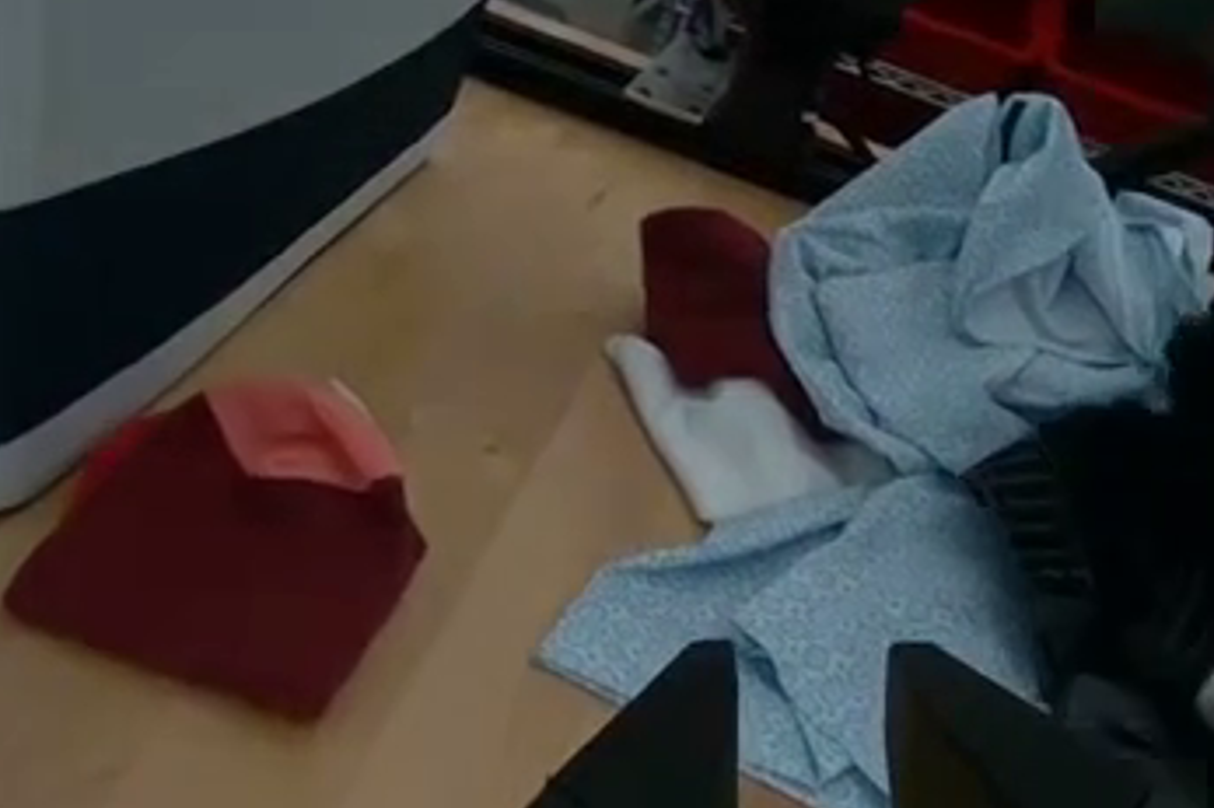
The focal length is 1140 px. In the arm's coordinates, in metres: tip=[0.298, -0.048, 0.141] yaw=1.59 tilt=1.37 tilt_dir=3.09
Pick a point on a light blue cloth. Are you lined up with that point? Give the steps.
Light blue cloth: at (988, 281)
Spot straight below the gripper: below the image
Error right in the image ≈ 0.121 m
Error up in the image ≈ 0.341 m
Image right, in the arm's axes = (cos(yaw), sin(yaw)) = (cos(1.59), sin(1.59)) = (-0.019, 1.000)
Image up, in the arm's axes = (-sin(yaw), cos(yaw)) = (-1.000, -0.019)
Move = error right * image right + error up * image up = 0.121 * (-0.019, 1.000) + 0.341 * (-1.000, -0.019) = (-0.343, 0.115) m
New position = tip + move = (0.298, -0.048) + (-0.343, 0.115) = (-0.045, 0.067) m
Distance to move = sqrt((-0.343)^2 + 0.115^2) = 0.362 m
Lined up (within 0.02 m)? 0.362 >= 0.02, so no
